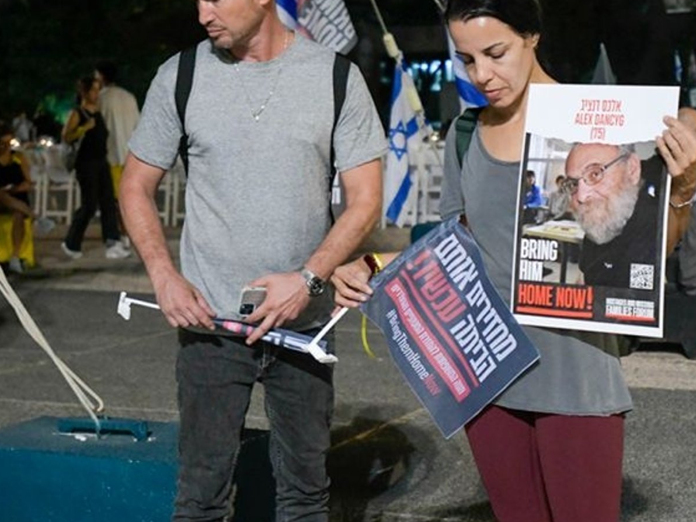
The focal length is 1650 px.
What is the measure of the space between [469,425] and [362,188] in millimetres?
804

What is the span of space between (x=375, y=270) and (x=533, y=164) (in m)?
0.58

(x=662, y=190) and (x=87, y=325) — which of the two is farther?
(x=87, y=325)

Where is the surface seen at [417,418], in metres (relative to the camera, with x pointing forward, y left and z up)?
(8.27, -0.34, -0.79)

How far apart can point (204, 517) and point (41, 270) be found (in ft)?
37.8

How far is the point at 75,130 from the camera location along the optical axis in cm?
1639

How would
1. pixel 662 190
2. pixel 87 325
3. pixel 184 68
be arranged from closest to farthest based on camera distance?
pixel 662 190 → pixel 184 68 → pixel 87 325

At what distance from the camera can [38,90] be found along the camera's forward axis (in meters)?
54.9

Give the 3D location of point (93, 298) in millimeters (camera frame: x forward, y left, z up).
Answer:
(13390, 2060, -305)

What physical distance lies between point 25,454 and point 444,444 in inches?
118

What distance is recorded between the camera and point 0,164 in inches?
583

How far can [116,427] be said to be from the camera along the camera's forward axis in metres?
5.18

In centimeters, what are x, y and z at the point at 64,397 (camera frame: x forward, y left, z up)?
(902, 155, -74)

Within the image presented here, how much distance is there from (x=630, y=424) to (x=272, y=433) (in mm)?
3850

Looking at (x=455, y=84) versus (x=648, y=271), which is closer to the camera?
(x=648, y=271)

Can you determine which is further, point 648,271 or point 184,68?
point 184,68

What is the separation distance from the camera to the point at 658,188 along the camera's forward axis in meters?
3.61

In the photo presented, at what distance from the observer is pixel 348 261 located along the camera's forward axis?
5192 mm

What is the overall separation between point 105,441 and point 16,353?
18.7 ft

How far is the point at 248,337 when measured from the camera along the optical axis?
14.0ft

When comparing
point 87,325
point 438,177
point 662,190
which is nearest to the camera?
point 662,190

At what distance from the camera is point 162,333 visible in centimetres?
1142

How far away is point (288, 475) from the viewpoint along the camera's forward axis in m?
4.49
